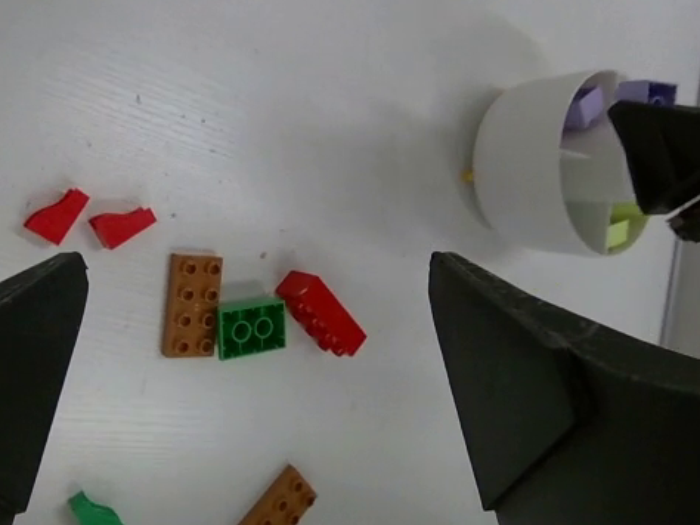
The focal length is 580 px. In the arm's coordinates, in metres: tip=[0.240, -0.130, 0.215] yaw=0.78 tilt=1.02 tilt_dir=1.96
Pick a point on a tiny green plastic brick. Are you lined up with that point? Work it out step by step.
Tiny green plastic brick: at (250, 323)
Going straight down, the gripper lands at: (72, 237)
Offset right in the picture: about 0.106 m
Offset up in the picture: about -0.057 m
Picture right, in the arm's axes = (cos(yaw), sin(yaw)) = (cos(0.78), sin(0.78)) = (0.711, 0.703)
Picture up, in the arm's axes = (-sin(yaw), cos(yaw)) = (-0.703, 0.711)
Move = offset right * picture right + offset up * picture up = 0.106 * (0.711, 0.703) + (-0.057) * (-0.703, 0.711) = (0.115, 0.034) m
New position = tip + move = (0.240, -0.130) + (0.115, 0.034) = (0.355, -0.096) m
Length of the move = sqrt(0.115^2 + 0.034^2) = 0.120 m
Lined up (within 0.02 m)? 0.120 >= 0.02, so no
